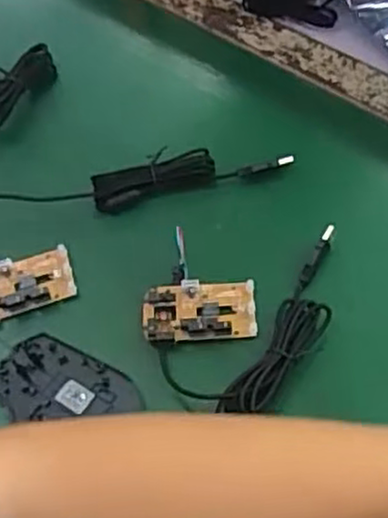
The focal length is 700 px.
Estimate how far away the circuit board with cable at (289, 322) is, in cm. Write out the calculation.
Opposite edges: (156, 353), (335, 231)
True size ~ 15.1 cm
Size in pixels = sqrt((335 - 156)**2 + (353 - 231)**2) = 217 px
Depth = focal length * true size / size in pixels = 700 * 15.1 / 217 = 48.7 cm
